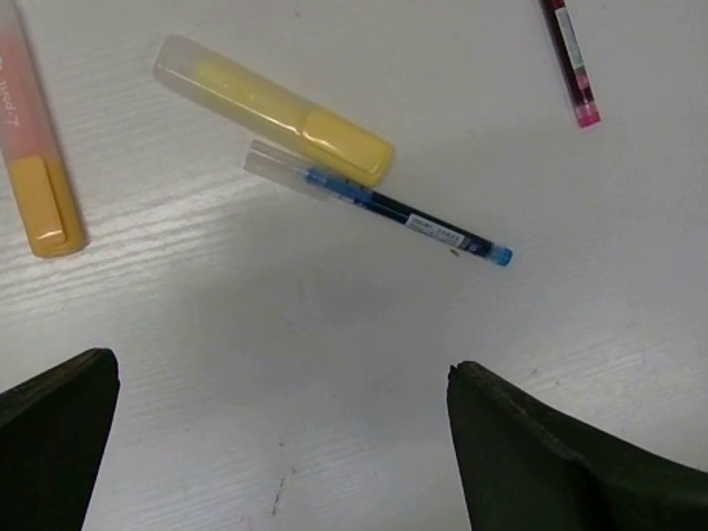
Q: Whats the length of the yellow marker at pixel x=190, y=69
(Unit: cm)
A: 11.7 centimeters
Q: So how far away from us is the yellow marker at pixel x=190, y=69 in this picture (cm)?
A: 28.0 centimeters
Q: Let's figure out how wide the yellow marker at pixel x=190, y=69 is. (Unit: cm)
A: 2.3 centimeters
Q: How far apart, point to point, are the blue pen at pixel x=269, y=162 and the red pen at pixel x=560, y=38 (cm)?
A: 15.7 centimeters
